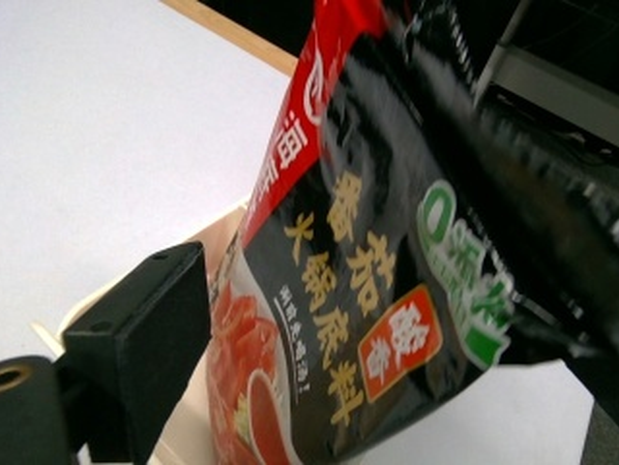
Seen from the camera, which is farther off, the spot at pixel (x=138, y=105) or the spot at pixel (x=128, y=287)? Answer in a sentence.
Of the pair the spot at pixel (x=138, y=105) and the spot at pixel (x=128, y=287), the one farther out is the spot at pixel (x=138, y=105).
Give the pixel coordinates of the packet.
(x=364, y=291)
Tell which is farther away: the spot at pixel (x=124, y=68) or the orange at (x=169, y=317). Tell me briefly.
I don't see the orange anywhere in the frame.
